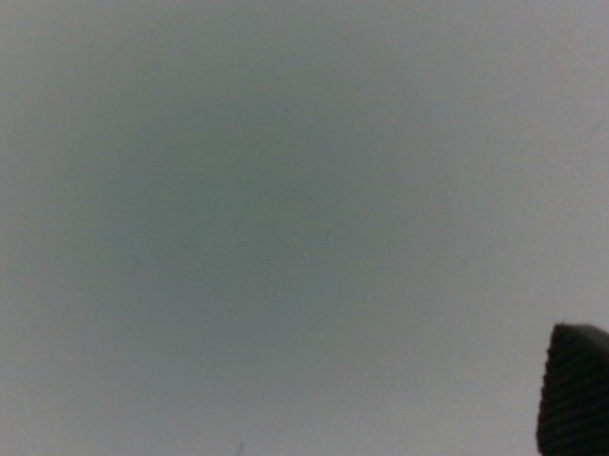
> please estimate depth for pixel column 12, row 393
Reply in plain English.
Somewhere near 10.9 in.
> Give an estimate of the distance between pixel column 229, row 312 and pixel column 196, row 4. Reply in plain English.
I'd say 4.3 in.
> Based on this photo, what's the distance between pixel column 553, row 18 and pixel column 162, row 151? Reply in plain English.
Around 5.4 in, point to point.
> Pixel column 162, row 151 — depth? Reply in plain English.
Depth: 10.6 in.
